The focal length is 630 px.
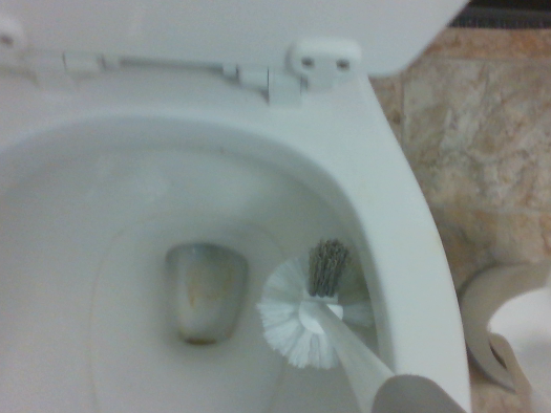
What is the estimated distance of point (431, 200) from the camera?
0.79m

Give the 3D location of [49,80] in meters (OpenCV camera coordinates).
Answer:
(-0.135, -0.076, 0.383)

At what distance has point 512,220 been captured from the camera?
2.557ft

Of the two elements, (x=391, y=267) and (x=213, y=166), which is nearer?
(x=391, y=267)

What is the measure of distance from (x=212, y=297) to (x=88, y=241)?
169mm

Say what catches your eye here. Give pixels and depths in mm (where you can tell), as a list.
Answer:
- bowl [67, 300]: 511 mm
- white brush [309, 318]

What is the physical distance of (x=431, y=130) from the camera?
81.7cm

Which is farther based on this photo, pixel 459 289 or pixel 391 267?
pixel 459 289

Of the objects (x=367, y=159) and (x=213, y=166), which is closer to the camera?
(x=367, y=159)

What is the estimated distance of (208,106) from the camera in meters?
0.40

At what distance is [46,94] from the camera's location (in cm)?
39.4

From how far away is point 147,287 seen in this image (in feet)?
1.93

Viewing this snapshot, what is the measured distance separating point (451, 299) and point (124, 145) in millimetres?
241

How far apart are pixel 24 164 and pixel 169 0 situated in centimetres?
17.3

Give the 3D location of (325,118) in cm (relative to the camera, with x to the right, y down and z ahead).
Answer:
(3.2, -5.5, 40.0)

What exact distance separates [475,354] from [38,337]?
0.47 meters

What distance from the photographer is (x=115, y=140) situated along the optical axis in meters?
0.44

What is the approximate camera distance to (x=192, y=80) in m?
0.40
